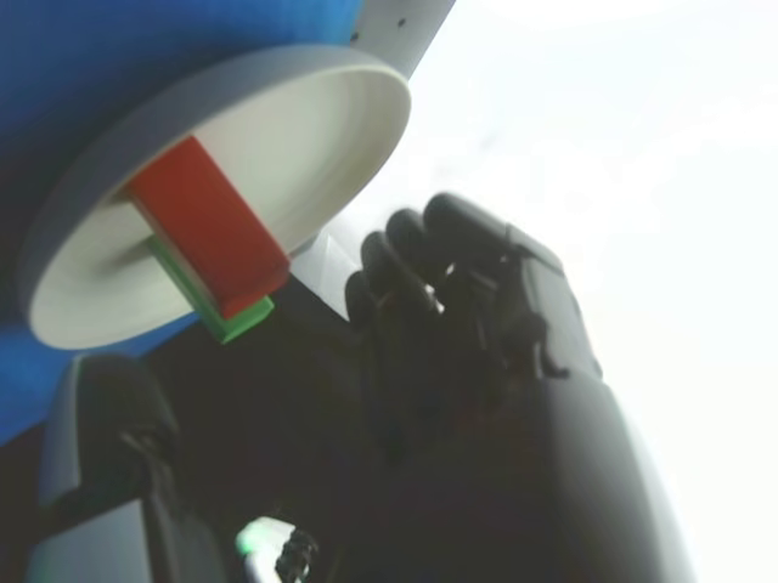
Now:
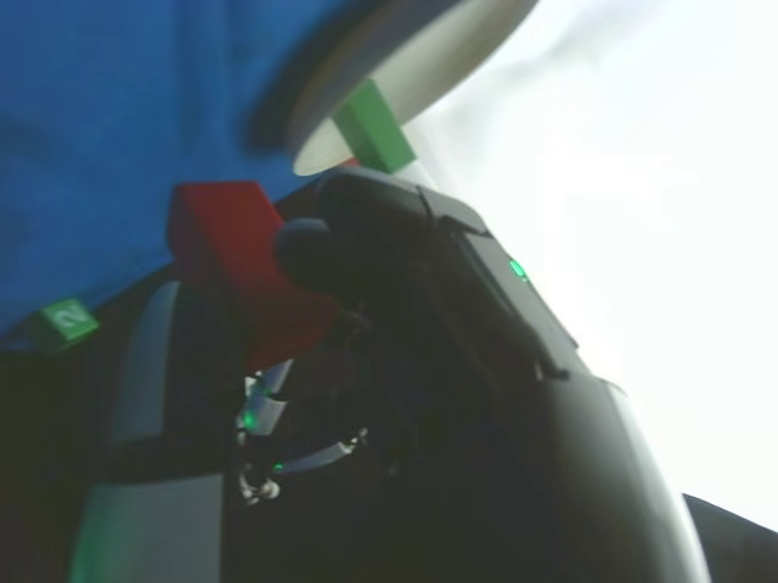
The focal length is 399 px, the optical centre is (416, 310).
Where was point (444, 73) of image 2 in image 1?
[321, 203]
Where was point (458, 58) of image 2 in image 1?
[334, 186]
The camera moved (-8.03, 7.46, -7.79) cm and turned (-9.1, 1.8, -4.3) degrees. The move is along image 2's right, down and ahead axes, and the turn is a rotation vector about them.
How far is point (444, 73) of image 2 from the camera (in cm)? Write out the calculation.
In image 1: (321, 203)
Lens distortion: small
With the camera's turn undone = (321, 203) rotated by (9.1, -1.8, 4.3) degrees = (313, 122)
Disparity in x = 313 - 444 = -131 px
Pixels from centre = 313 - 416 = -103 px
Depth = (focal length · move right - pixels from centre · move ahead) / disparity = (399 · (-8.03) - (-103) · (-7.79)) / (-131) = (-3203.97 - 802.37) / (-131) = -4006.34 / (-131) = 30.6 cm
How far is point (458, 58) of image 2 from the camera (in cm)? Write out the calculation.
In image 1: (334, 186)
Lens distortion: small
With the camera's turn undone = (334, 186) rotated by (9.1, -1.8, 4.3) degrees = (328, 104)
Disparity in x = 328 - 458 = -130 px
Pixels from centre = 328 - 416 = -88 px
Depth = (focal length · move right - pixels from centre · move ahead) / disparity = (399 · (-8.03) - (-88) · (-7.79)) / (-130) = (-3203.97 - 685.52) / (-130) = -3889.49 / (-130) = 29.9 cm
